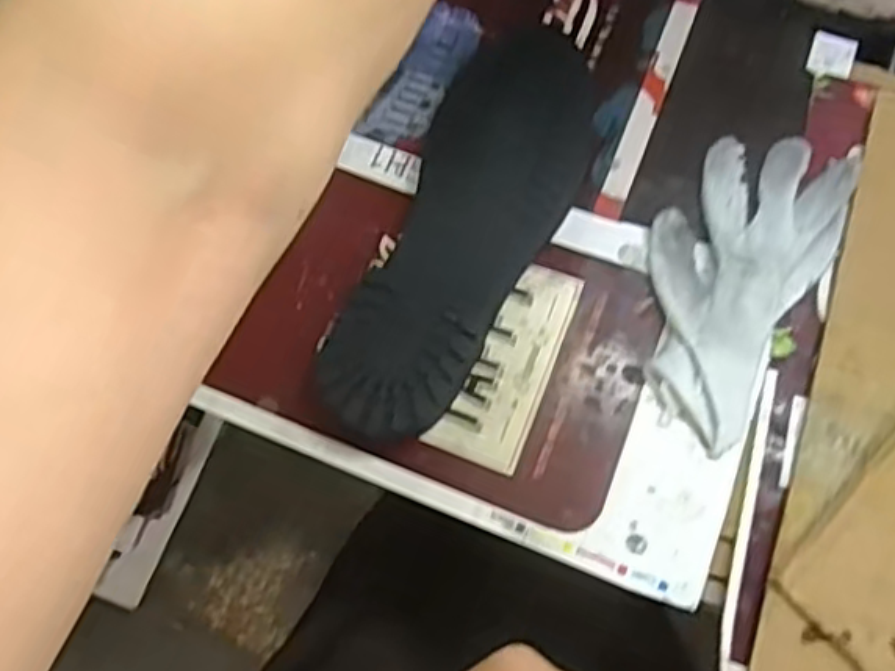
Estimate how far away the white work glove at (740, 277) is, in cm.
46.0
